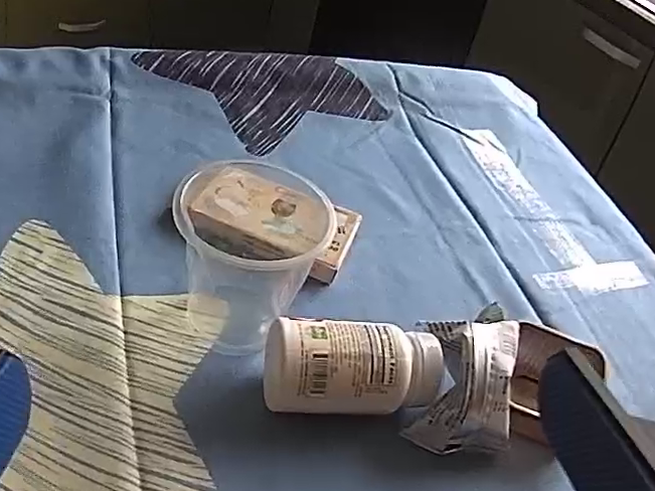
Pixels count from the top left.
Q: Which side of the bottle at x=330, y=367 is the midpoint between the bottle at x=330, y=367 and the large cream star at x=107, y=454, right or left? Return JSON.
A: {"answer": "left"}
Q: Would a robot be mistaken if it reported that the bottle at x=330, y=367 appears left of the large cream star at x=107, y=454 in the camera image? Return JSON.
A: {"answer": "yes"}
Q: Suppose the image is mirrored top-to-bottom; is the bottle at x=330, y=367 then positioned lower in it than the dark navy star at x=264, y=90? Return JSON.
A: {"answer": "no"}
